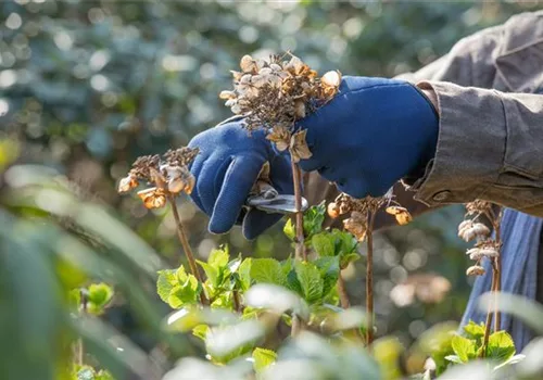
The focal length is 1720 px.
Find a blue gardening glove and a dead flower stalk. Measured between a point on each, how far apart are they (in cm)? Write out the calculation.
Blue gardening glove: pixel (371, 135), depth ≈ 138.5 cm
Dead flower stalk: pixel (280, 111), depth ≈ 128.9 cm
Offset across the image ≈ 7.6 cm
Depth offset = 138.5 − 128.9 = 9.6 cm
Distance = √(offset across the image² + depth offset²) = √(7.6² + 9.6²) = 12.2 cm
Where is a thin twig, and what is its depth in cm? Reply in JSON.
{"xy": [369, 279], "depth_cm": 131.7}
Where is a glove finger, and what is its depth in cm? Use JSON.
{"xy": [235, 192], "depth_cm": 143.6}
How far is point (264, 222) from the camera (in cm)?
147.3
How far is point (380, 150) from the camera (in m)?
1.385
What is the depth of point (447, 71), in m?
1.869
